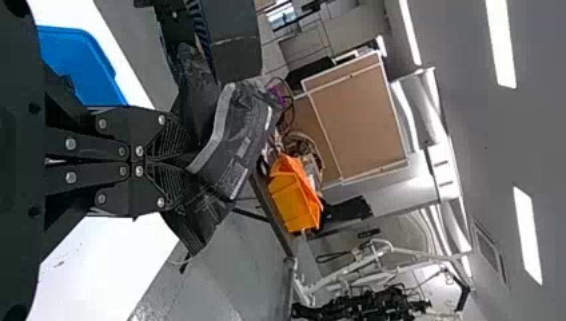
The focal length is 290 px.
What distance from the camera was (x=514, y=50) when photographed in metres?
2.498

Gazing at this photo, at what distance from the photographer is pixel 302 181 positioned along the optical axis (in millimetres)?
1366

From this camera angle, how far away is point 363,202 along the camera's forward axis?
507.6 centimetres

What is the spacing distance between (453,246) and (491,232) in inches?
31.76

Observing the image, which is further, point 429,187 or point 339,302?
point 429,187

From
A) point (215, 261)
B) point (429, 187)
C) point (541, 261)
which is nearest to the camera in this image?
point (215, 261)

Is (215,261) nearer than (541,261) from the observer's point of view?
Yes

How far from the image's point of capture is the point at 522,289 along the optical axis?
12.667 ft

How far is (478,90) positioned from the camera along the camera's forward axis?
329.2cm

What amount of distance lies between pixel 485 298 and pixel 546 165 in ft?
12.944

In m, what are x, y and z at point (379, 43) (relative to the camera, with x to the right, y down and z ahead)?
(1.816, -2.277, 5.685)

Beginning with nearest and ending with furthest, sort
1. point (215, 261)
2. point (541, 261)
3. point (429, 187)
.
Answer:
point (215, 261), point (541, 261), point (429, 187)

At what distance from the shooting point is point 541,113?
7.993 ft

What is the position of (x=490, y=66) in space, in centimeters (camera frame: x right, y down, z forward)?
(207.6, -95.0, 293.7)

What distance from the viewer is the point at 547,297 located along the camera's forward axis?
3327 millimetres

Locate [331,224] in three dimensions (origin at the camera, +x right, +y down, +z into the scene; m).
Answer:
(0.749, 1.099, 4.918)

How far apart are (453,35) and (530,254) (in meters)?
2.693

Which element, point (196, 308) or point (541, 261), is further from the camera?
point (541, 261)

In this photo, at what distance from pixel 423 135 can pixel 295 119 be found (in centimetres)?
211.4

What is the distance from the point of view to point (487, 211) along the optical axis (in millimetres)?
4097

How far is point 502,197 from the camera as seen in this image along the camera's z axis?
3.573 m

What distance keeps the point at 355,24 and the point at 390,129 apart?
3.196 m

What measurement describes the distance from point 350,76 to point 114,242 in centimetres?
318.8
